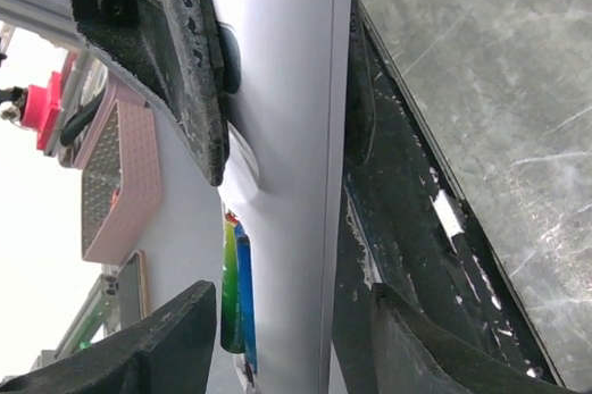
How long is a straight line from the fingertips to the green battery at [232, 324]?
About 0.023 m straight-line.
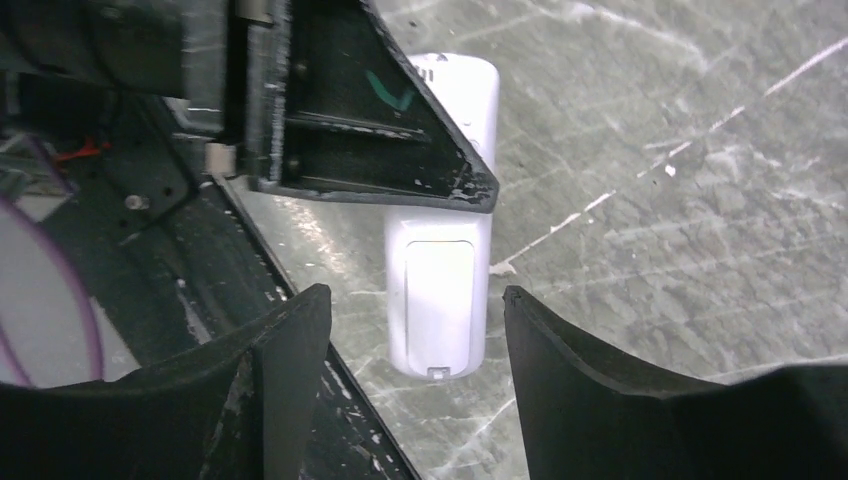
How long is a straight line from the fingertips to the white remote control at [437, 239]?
About 0.031 m straight-line.
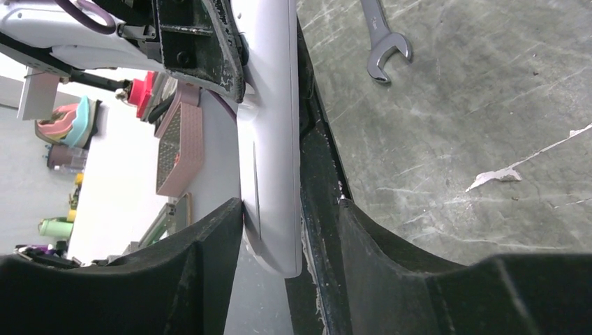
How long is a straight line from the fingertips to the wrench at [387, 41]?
About 0.228 m straight-line.
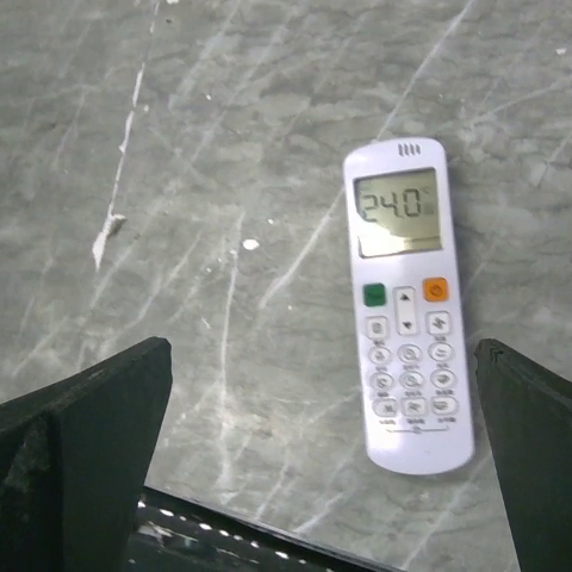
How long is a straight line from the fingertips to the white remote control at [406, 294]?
About 0.082 m straight-line.
